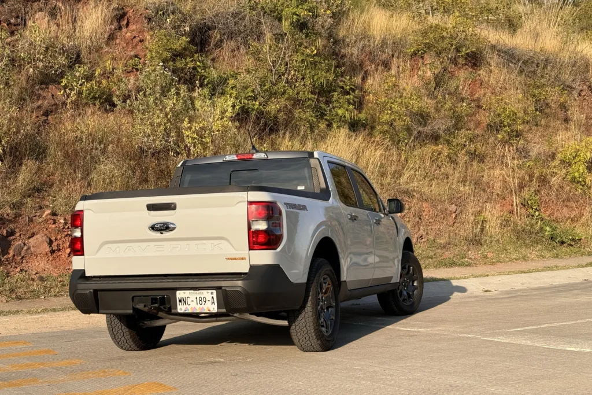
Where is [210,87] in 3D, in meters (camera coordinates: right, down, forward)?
(-2.43, -3.13, 20.42)

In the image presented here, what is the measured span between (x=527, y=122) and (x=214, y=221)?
65.7 ft

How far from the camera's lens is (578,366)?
20.1ft

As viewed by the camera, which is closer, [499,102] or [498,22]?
[499,102]

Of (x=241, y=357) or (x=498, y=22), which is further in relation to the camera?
(x=498, y=22)

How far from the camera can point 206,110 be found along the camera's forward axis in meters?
18.2

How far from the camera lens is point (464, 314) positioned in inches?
381

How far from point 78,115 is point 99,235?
41.0 feet

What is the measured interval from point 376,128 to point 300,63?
3.02m

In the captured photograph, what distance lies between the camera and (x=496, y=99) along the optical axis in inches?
936

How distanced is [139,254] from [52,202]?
9194mm

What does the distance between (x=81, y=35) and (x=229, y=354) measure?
16.6 meters

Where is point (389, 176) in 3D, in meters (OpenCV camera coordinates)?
(2.57, -0.59, 19.77)

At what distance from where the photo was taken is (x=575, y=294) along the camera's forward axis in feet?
38.1

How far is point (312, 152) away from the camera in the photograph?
7.84 meters

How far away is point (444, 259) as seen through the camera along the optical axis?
16.7m

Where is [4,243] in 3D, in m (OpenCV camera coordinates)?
(-5.42, 0.85, 13.41)

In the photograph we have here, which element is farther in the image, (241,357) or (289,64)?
(289,64)

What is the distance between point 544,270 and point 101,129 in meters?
10.6

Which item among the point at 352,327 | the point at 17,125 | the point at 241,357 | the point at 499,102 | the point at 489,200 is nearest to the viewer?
the point at 241,357

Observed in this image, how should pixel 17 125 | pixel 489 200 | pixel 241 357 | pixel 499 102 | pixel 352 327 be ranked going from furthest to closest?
1. pixel 499 102
2. pixel 489 200
3. pixel 17 125
4. pixel 352 327
5. pixel 241 357

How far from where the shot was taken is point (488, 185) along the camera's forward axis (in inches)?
814

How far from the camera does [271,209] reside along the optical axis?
20.5 ft
